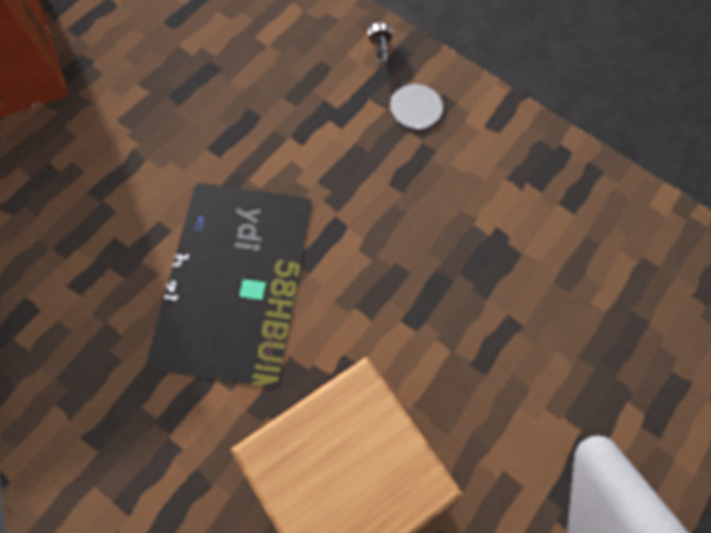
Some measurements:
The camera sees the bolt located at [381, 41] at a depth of 29 cm.
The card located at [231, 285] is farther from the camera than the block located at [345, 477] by 7 cm.
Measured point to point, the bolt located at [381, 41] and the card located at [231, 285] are 14 cm apart.
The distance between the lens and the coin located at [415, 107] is 29 cm.
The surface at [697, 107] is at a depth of 103 cm.
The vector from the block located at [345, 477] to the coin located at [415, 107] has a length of 18 cm.
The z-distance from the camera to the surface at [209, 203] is 27 cm.
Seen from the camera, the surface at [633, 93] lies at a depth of 104 cm.
